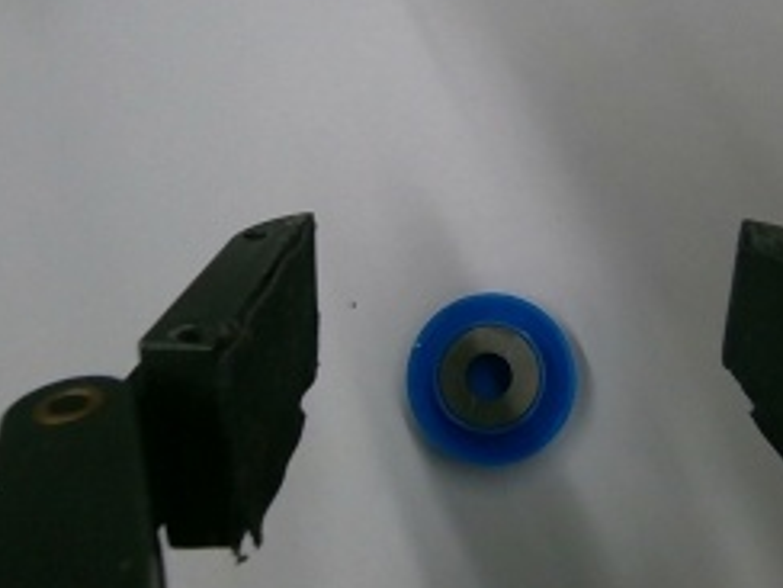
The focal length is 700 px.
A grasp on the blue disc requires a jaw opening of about three centimetres.
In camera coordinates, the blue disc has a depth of twelve centimetres.
